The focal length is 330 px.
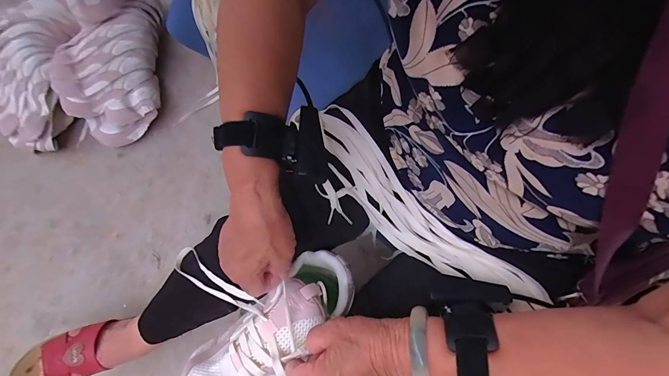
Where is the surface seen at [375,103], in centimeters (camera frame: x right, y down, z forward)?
(4.6, -9.6, 37.7)

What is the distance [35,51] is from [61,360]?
656mm

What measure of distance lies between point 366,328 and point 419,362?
0.162 feet

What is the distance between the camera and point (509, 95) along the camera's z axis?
9.15 inches

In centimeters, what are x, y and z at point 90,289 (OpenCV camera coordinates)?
(-51.4, 21.4, 69.7)

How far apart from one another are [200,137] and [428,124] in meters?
0.682

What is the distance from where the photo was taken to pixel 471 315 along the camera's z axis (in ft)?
0.900

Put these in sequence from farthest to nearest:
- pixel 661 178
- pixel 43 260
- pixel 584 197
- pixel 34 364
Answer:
pixel 43 260 → pixel 34 364 → pixel 584 197 → pixel 661 178

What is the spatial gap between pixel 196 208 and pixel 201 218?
0.027m

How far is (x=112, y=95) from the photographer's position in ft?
2.435

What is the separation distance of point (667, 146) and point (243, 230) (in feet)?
0.915

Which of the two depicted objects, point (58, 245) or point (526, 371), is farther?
point (58, 245)

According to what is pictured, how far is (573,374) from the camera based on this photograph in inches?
8.35

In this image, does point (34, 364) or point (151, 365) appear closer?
point (34, 364)

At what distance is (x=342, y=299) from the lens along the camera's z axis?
0.376 meters

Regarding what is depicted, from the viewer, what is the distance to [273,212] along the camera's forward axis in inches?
10.93

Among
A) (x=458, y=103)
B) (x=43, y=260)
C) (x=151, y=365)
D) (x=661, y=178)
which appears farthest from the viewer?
(x=43, y=260)

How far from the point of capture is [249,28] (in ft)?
0.863

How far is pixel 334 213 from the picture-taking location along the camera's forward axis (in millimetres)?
387

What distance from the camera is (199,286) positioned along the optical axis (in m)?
0.418

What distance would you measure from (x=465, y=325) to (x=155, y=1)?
101.5 cm

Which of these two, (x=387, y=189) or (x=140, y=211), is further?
(x=140, y=211)

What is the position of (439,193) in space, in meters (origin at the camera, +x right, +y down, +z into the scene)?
(0.108, 0.005, 0.338)
